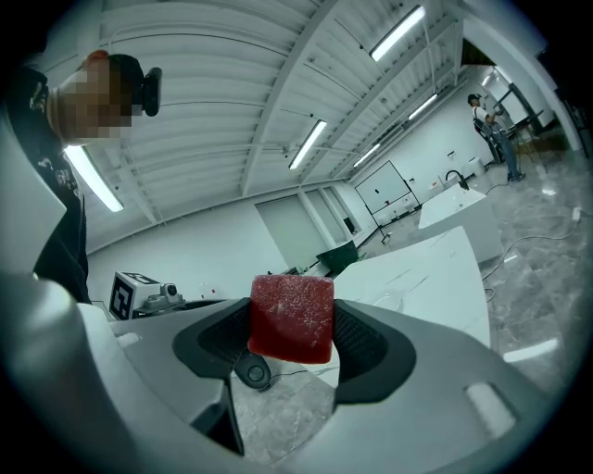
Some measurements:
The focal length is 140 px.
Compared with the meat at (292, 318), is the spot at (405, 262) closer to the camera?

no

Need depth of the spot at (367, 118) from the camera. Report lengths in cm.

271.5 centimetres

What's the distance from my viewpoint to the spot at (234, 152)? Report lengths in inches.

81.7 inches

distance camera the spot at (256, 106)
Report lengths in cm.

147.8 centimetres

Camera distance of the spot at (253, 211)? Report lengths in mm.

3322 millimetres

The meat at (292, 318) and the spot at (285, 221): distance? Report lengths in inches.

145.0 inches

